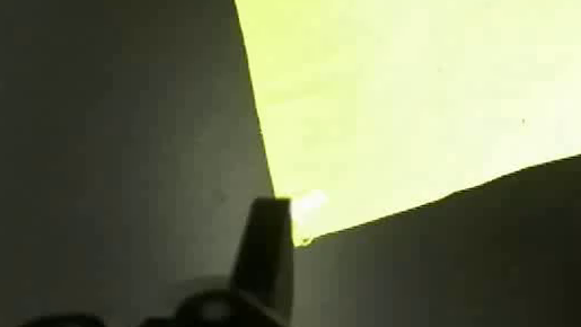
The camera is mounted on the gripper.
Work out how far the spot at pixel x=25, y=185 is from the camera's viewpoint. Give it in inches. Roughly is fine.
approx. 27 inches
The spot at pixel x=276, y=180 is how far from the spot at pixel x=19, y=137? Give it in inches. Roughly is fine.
approx. 8 inches
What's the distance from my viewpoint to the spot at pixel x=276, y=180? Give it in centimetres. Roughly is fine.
approx. 74 centimetres
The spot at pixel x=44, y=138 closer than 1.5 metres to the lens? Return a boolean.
true
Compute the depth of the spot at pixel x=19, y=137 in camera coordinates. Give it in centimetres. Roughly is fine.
approx. 67 centimetres
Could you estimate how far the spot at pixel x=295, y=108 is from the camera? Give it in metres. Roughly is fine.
approx. 0.70 metres
